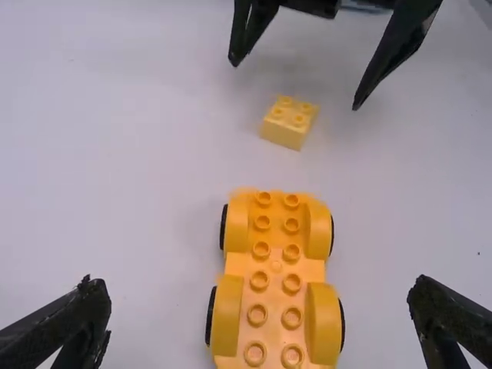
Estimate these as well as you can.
<question>How wide does the hand have to open to take the small yellow block located at x=287, y=122?</question>
<answer>3.3 centimetres</answer>
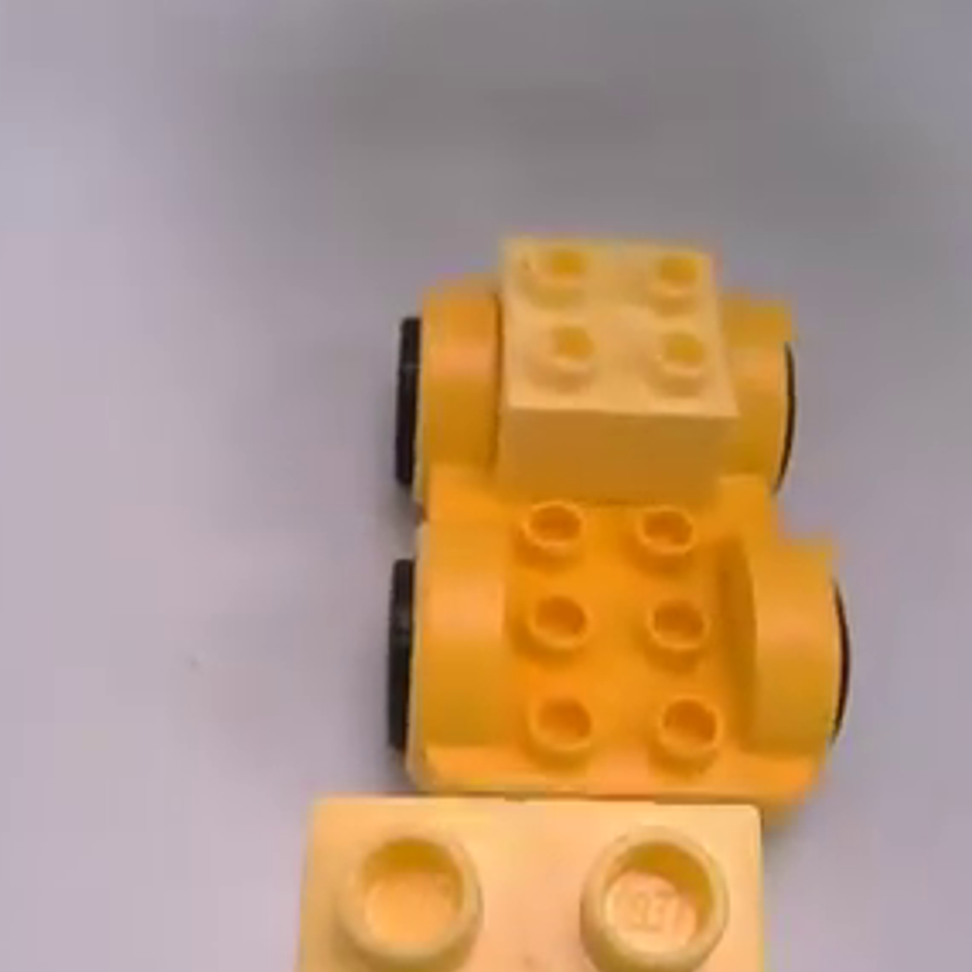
<question>How wide does the hand have to open to take the pale yellow block located at x=615, y=383?</question>
<answer>3.2 centimetres</answer>
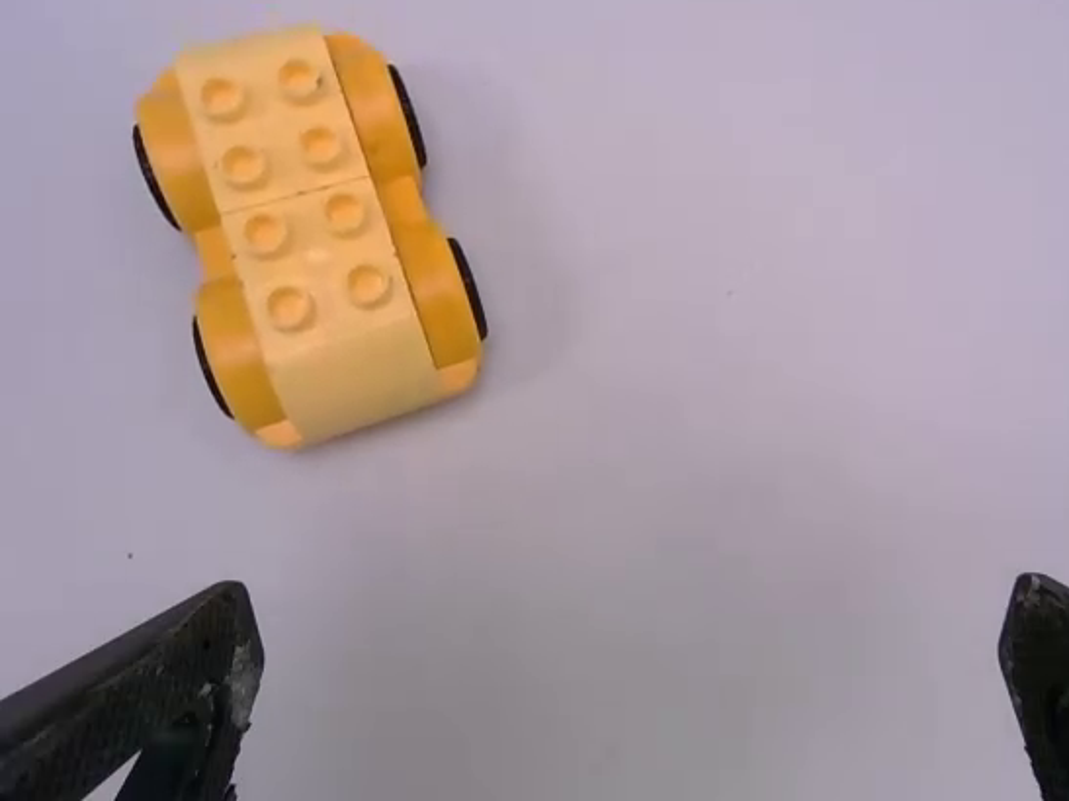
<question>How wide does the hand have to open to take the boxy yellow plastic block car?</question>
<answer>5.0 centimetres</answer>
